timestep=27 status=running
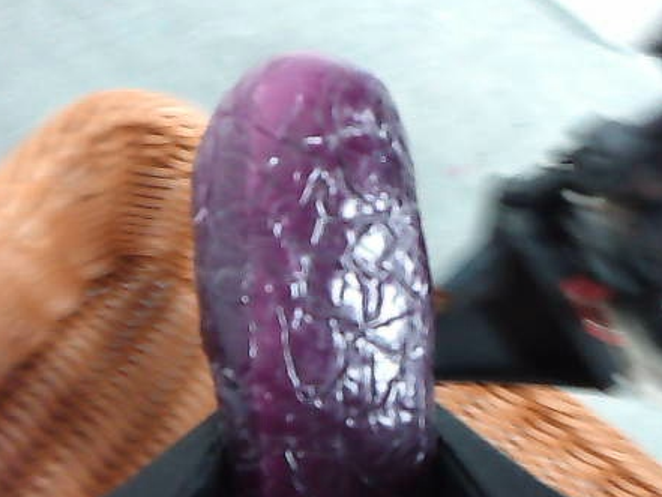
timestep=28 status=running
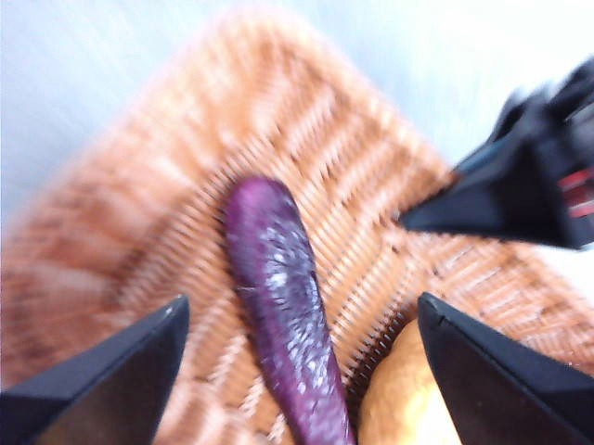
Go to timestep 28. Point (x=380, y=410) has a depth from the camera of 5.4 centimeters.
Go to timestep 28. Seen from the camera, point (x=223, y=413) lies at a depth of 5.4 centimeters.
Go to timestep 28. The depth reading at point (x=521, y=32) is 48.3 centimeters.
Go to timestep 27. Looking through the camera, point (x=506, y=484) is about 8.5 centimeters away.
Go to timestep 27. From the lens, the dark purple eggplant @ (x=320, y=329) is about 9.1 centimeters away.
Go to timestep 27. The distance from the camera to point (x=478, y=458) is 9.2 centimeters.
